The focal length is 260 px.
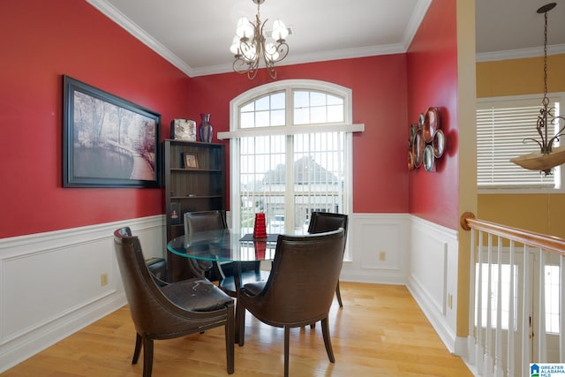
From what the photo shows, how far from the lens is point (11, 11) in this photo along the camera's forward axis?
1796 mm

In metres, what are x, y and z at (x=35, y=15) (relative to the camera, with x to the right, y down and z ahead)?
(-1.85, -1.30, 1.95)

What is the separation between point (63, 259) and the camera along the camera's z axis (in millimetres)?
2137

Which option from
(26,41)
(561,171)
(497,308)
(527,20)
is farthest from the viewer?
(561,171)

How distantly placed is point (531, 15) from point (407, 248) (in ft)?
8.91

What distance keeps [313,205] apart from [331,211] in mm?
248

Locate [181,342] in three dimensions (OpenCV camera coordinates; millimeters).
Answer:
(-798, 1212, 2051)

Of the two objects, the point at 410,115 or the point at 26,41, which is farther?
the point at 410,115

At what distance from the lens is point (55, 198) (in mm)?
2088

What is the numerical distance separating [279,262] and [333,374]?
34.5 inches

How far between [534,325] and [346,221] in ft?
9.31

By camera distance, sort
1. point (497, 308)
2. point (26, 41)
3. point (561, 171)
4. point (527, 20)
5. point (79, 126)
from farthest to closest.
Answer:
1. point (561, 171)
2. point (527, 20)
3. point (79, 126)
4. point (26, 41)
5. point (497, 308)

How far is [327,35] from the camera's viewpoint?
3.04m

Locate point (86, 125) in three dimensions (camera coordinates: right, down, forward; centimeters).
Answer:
(-175, -56, 232)

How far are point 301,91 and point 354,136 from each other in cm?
98

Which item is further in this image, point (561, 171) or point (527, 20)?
point (561, 171)

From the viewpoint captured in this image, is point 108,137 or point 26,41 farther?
point 108,137

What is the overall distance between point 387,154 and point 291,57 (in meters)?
1.80

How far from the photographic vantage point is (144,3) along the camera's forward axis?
249 cm

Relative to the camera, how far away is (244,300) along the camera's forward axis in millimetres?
1811

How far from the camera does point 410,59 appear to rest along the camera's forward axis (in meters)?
3.08

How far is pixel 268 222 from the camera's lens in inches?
144

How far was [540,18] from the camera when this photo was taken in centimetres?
264
